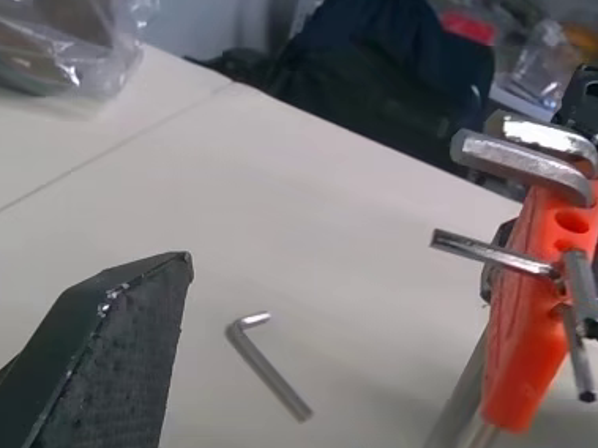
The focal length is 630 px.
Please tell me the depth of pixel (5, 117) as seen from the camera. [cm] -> approx. 42.1 cm
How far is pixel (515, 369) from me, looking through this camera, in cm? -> approx. 10.4 cm
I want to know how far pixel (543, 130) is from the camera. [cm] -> approx. 10.6 cm
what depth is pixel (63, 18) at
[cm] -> approx. 48.8 cm
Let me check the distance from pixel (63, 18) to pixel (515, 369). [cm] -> approx. 47.7 cm
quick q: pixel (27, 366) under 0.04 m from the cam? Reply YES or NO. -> NO
